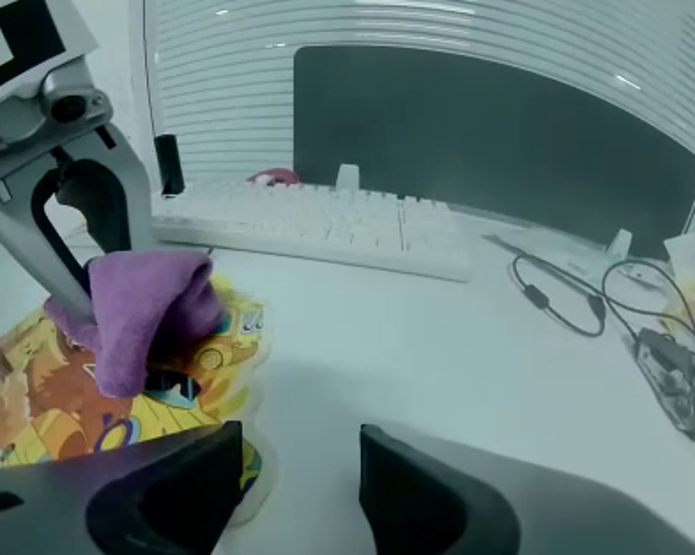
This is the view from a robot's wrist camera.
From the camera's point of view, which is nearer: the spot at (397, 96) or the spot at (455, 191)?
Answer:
The spot at (397, 96) is nearer the lens.
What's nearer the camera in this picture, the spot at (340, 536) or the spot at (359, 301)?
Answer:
The spot at (340, 536) is nearer.
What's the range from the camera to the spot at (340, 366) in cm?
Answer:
It's about 15.1 cm away.
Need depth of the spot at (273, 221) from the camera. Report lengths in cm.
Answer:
About 27.2 cm.
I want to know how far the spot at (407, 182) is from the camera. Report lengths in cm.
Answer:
Estimated at 45.9 cm.
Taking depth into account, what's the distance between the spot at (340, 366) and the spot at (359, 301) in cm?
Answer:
Best guess: 6.9 cm.
